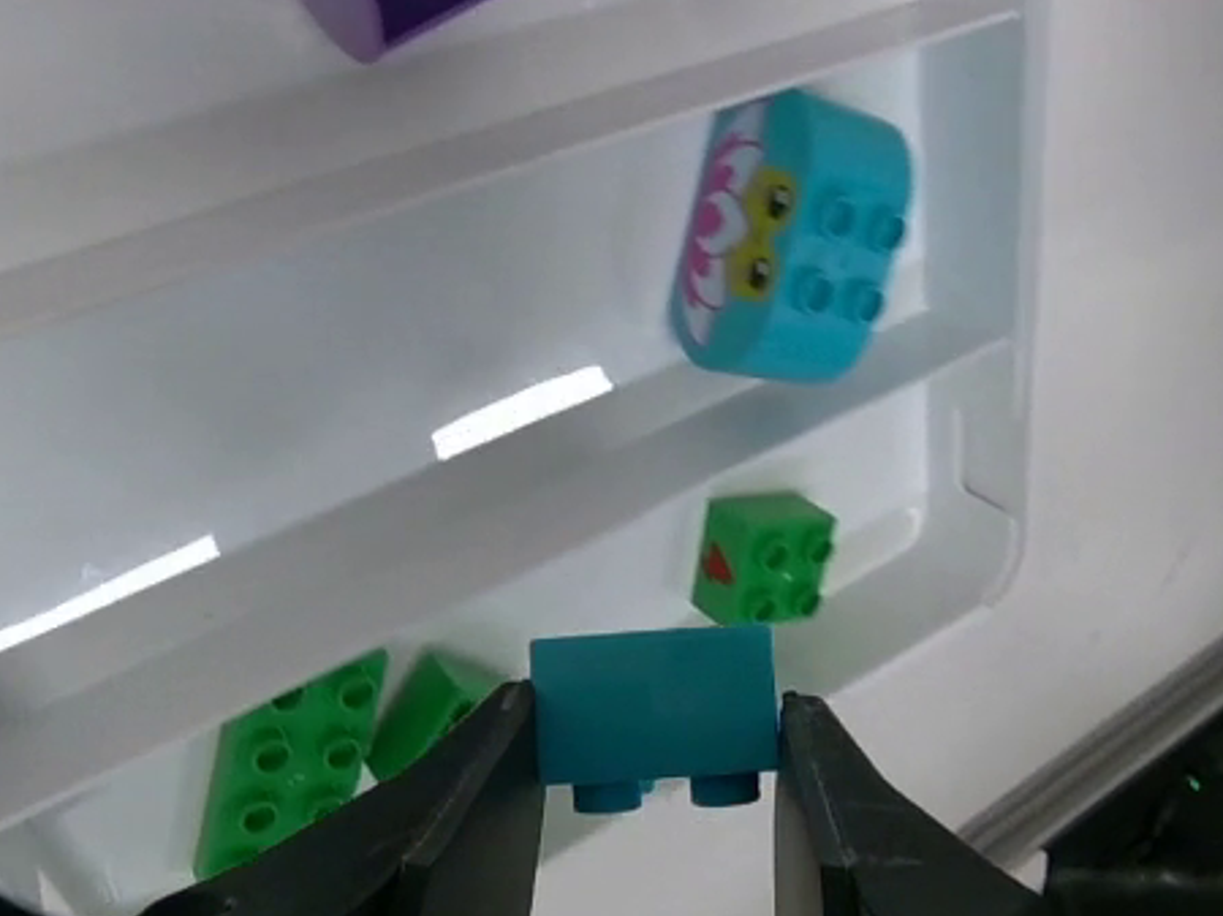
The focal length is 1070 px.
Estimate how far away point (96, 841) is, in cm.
23.4
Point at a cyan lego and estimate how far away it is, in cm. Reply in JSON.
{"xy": [653, 708], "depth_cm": 13.9}
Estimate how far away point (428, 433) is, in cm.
23.7
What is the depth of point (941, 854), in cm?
8.8
